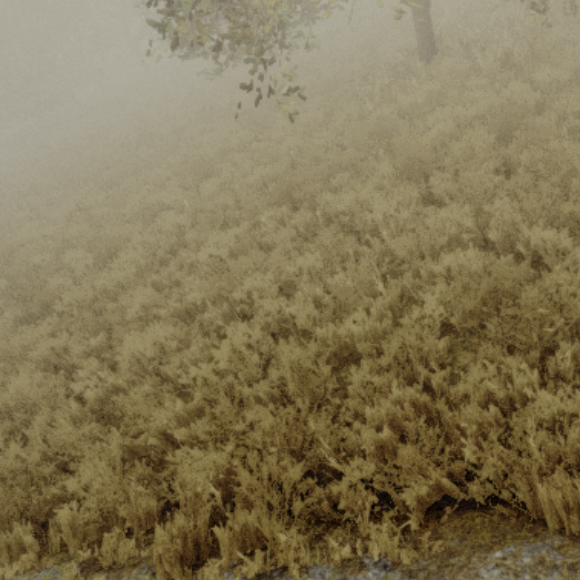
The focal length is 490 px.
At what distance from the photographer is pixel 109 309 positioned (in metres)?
7.94

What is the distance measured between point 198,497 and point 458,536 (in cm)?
211

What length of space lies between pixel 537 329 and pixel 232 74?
21.2m

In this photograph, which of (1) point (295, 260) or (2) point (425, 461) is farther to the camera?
(1) point (295, 260)

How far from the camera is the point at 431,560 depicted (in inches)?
114

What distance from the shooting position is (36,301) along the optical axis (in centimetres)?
866

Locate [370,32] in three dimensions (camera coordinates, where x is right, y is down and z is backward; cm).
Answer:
(303, -938, -1780)

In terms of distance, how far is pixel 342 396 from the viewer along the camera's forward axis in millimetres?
4782

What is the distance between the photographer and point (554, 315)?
382 cm

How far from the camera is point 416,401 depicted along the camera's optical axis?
4.12m

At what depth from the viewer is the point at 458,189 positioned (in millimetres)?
6094

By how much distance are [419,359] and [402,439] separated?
2.55 ft

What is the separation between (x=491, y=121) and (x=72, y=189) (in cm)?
1230

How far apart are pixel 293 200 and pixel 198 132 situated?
274 inches

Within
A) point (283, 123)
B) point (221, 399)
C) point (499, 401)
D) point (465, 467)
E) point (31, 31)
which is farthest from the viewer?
point (31, 31)

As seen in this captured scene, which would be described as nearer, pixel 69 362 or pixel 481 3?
pixel 69 362

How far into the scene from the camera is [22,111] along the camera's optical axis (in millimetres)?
33033

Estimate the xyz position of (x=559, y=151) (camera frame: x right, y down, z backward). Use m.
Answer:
(3.24, -1.67, -5.53)

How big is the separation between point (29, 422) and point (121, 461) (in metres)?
2.03

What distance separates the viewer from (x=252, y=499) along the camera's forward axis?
3.59m

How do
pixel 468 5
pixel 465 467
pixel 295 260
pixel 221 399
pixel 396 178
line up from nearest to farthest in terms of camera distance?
pixel 465 467, pixel 221 399, pixel 295 260, pixel 396 178, pixel 468 5

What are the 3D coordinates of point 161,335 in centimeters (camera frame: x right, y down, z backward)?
(-153, 56, -632)

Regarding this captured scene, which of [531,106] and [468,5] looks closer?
[531,106]
